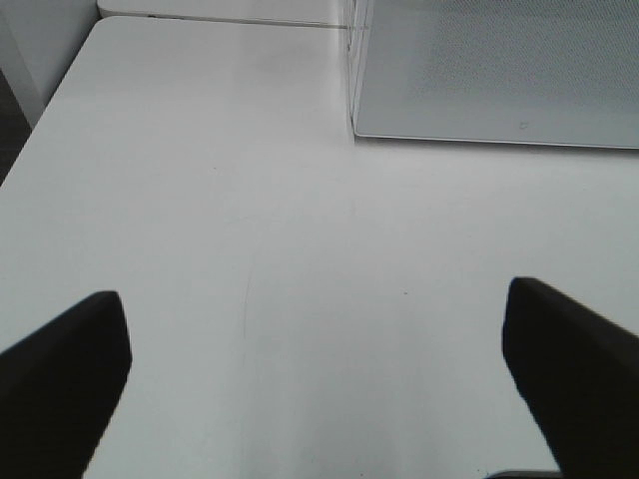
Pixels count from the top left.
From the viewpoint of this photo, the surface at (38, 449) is 8.3 cm away.
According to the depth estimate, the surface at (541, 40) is 45.7 cm from the camera.
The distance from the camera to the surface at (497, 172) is 53.7 cm.
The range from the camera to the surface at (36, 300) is 41.3 cm.
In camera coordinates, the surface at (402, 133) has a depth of 53.9 cm.
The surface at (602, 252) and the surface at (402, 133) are 22.7 cm apart.
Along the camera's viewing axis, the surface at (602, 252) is 47.2 cm out.
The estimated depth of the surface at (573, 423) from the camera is 9.7 cm.
